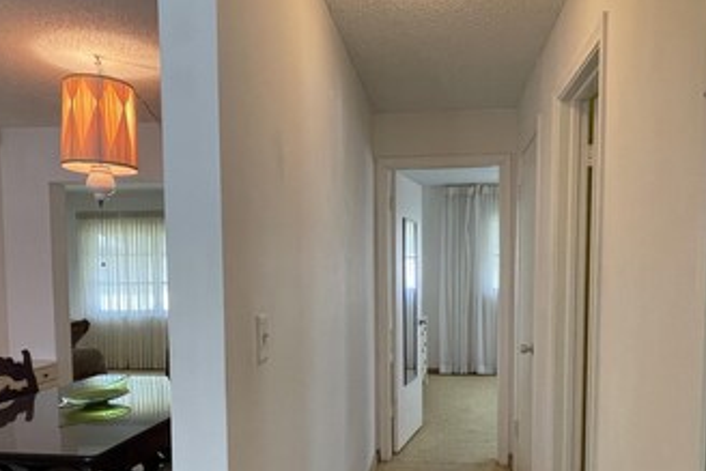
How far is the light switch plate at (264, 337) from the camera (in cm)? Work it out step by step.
Endpoints: (262, 314), (263, 364)
Actual span ≈ 12.9 cm
Span in the image = √((263 - 262)² + (364 - 314)²) = 50 px
Focal length ≈ 570 px
Distance from the camera = focal length · actual span / span in the image = 570 · 12.9 / 50 = 147.1 cm
